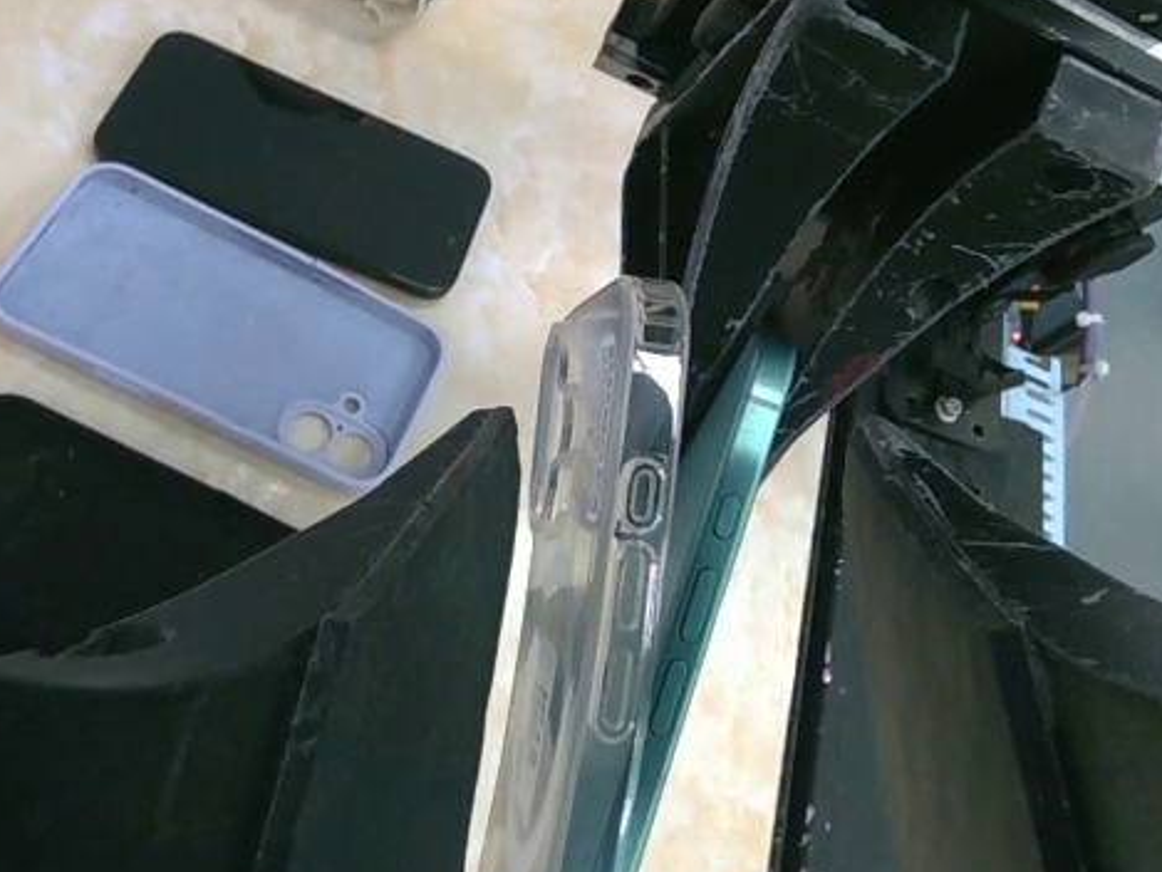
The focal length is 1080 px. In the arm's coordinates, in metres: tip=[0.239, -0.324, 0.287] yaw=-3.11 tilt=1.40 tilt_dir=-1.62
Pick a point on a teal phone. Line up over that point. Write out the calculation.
Teal phone: at (722, 466)
Going straight down, the gripper lands at: (598, 506)
Gap right in the picture ≈ 0.020 m
Gap up in the picture ≈ 0.008 m
Picture right, in the arm's axes = (cos(yaw), sin(yaw)) = (cos(-3.11), sin(-3.11)) = (-1.000, -0.032)
Picture up, in the arm's axes = (-sin(yaw), cos(yaw)) = (0.032, -1.000)
Move = gap right · picture right + gap up · picture up = 0.020 · (-1.000, -0.032) + 0.008 · (0.032, -1.000) = (-0.020, -0.009) m
Target = tip + move = (0.239, -0.324) + (-0.020, -0.009) = (0.219, -0.333) m
Length of the move = √((-0.020)² + (-0.009)²) = 0.022 m
Already lined up (within 0.02 m)? 0.022 ≥ 0.02, so no
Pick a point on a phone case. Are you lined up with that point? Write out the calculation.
Phone case: at (154, 293)
Going straight down, the gripper lands at: (598, 506)
Gap right in the picture ≈ -0.094 m
Gap up in the picture ≈ 0.140 m
Picture right, in the arm's axes = (cos(yaw), sin(yaw)) = (cos(-3.11), sin(-3.11)) = (-1.000, -0.032)
Picture up, in the arm's axes = (-sin(yaw), cos(yaw)) = (0.032, -1.000)
Move = gap right · picture right + gap up · picture up = -0.094 · (-1.000, -0.032) + 0.140 · (0.032, -1.000) = (0.098, -0.137) m
Target = tip + move = (0.239, -0.324) + (0.098, -0.137) = (0.337, -0.461) m
Length of the move = √(0.098² + (-0.137)²) = 0.168 m
Lined up (within 0.02 m)? 0.168 ≥ 0.02, so no
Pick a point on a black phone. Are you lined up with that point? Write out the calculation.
Black phone: at (328, 179)
Going straight down, the gripper lands at: (598, 506)
Gap right in the picture ≈ -0.042 m
Gap up in the picture ≈ 0.203 m
Picture right, in the arm's axes = (cos(yaw), sin(yaw)) = (cos(-3.11), sin(-3.11)) = (-1.000, -0.032)
Picture up, in the arm's axes = (-sin(yaw), cos(yaw)) = (0.032, -1.000)
Move = gap right · picture right + gap up · picture up = -0.042 · (-1.000, -0.032) + 0.203 · (0.032, -1.000) = (0.048, -0.202) m
Target = tip + move = (0.239, -0.324) + (0.048, -0.202) = (0.287, -0.526) m
Length of the move = √(0.048² + (-0.202)²) = 0.208 m
Lined up (within 0.02 m)? 0.208 ≥ 0.02, so no
